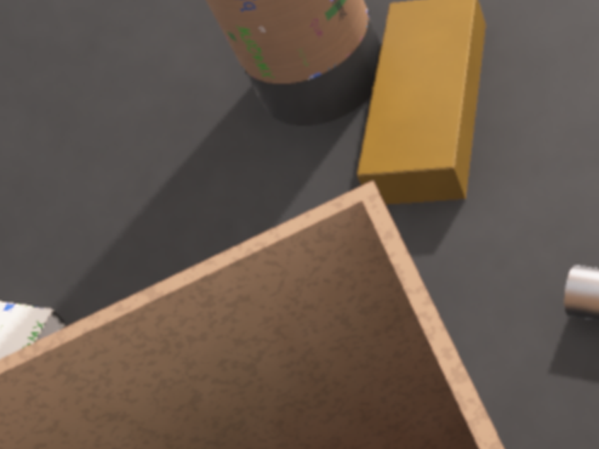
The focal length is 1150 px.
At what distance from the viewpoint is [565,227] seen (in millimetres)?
625

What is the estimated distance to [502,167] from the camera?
2.184ft

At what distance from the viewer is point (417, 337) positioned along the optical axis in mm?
453

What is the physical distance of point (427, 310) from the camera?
35.3 cm

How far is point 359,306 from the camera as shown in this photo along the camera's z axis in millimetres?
429

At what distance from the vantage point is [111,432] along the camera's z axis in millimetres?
438

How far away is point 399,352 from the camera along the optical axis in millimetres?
456
